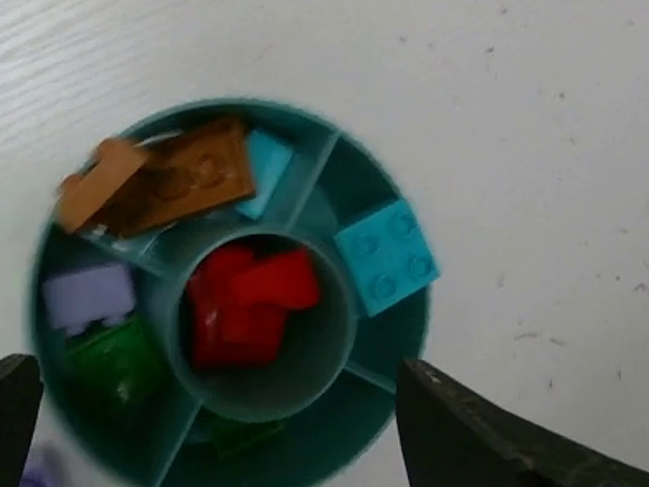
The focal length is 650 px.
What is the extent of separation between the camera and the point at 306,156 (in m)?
0.249

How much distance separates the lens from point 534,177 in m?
0.386

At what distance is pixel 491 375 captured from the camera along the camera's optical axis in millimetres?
386

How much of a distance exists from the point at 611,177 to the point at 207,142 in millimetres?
262

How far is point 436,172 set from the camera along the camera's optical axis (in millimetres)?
362

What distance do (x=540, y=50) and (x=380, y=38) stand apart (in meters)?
0.097

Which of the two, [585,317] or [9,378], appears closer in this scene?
[9,378]

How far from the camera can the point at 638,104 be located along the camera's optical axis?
1.345 ft

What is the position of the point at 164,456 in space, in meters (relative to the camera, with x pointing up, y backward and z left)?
(-0.077, -0.223, 0.057)

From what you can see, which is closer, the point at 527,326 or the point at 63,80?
the point at 63,80

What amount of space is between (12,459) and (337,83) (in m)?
0.257

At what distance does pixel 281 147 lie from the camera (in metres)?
0.262

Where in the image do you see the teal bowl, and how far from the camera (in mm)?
[283,481], 248 mm

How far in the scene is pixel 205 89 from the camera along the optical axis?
1.022 ft

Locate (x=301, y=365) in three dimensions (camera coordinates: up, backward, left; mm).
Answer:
(-43, -229, 8)

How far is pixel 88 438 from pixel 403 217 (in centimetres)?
13.6

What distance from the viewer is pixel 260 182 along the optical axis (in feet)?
0.838
